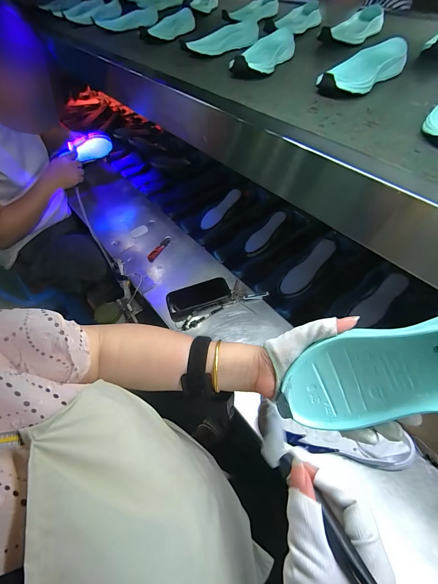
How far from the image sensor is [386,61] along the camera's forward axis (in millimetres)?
481

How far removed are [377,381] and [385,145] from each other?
32.1 centimetres

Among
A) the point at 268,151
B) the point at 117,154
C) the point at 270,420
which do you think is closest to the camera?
the point at 270,420

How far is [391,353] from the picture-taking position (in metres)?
0.24

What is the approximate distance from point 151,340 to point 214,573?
20.5 cm

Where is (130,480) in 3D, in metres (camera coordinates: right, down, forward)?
(-0.061, 0.129, 0.191)

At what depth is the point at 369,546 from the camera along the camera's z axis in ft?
0.63

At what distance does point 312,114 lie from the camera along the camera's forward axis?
45.1cm

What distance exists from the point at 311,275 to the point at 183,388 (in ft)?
1.95

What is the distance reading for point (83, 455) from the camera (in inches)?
7.08

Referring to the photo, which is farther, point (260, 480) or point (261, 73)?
point (260, 480)

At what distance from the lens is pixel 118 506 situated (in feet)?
0.57

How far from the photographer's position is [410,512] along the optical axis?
45.7 cm

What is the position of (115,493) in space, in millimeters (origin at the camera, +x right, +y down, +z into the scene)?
(-66, 129, 178)

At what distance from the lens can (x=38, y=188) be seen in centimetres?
83.6

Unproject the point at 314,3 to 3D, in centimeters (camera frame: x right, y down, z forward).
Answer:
(26.5, -79.5, 76.5)

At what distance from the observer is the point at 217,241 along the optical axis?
91.0 centimetres

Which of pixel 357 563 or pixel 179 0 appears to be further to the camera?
pixel 179 0

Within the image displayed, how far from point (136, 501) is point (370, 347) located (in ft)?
0.74

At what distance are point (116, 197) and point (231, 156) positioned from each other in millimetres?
698

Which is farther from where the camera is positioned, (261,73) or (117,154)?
(117,154)

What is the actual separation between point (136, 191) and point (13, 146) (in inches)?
14.88

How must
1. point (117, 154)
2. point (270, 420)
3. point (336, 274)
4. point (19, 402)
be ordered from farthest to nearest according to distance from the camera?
point (117, 154) > point (336, 274) > point (270, 420) > point (19, 402)
